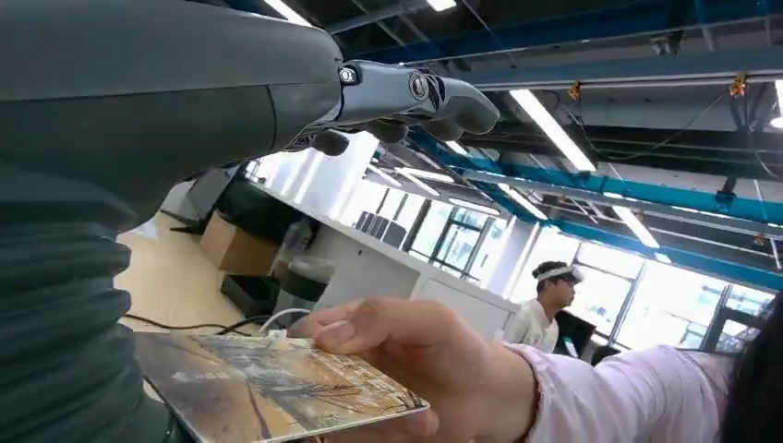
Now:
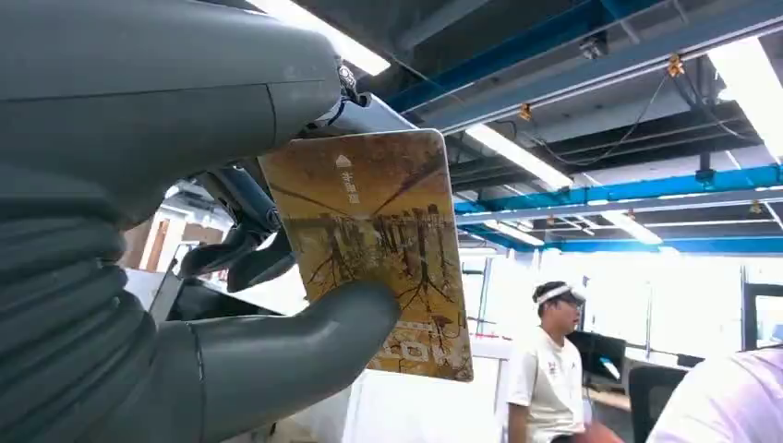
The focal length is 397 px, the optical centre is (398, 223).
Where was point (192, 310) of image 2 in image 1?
[241, 204]
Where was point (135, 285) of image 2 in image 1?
hidden
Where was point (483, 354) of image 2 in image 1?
[501, 305]
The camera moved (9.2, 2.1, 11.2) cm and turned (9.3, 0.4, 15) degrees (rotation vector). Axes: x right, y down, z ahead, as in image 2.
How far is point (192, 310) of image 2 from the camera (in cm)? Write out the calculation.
Same point in image 1: (241, 204)
Lens distortion: small
Corrected for the turn = (241, 204) rotated by (-9.3, -0.4, -15) degrees = (245, 310)
Shift in x = 245 − 192 = 53 px
Pixels from centre = 245 − 398 = -153 px
Depth = (focal length × move right − pixels from centre × move ahead) / shift = (397 × 9.2 − (-153) × 11.2) / 53 = (3652.4 − (-1713.6)) / 53 = 5366 / 53 = 101.2 cm
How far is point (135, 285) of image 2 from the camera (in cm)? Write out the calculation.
Same point in image 1: hidden, so can't triangulate
Estimated depth ≈ 141.5 cm
